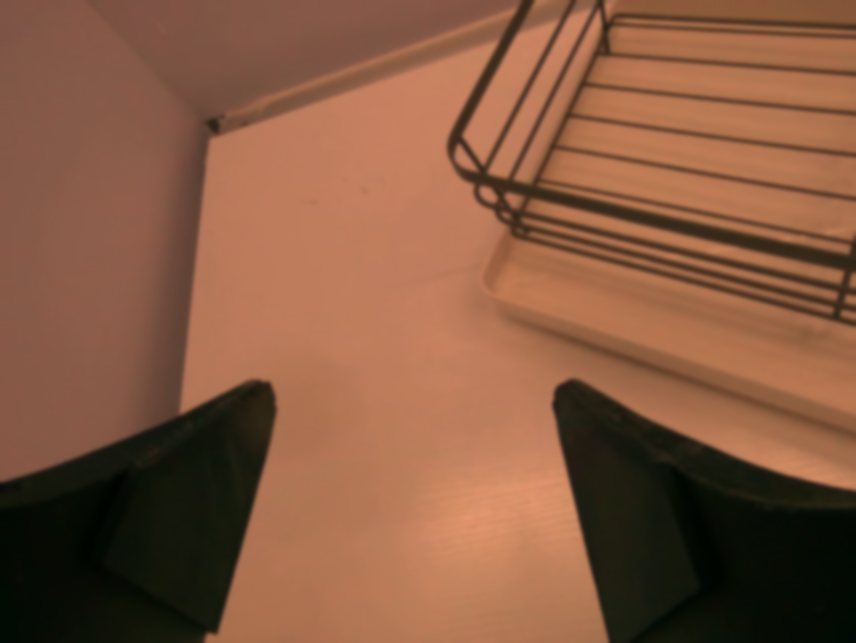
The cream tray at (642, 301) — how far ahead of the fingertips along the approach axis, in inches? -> 5.6 in.
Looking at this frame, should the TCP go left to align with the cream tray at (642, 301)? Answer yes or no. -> No.
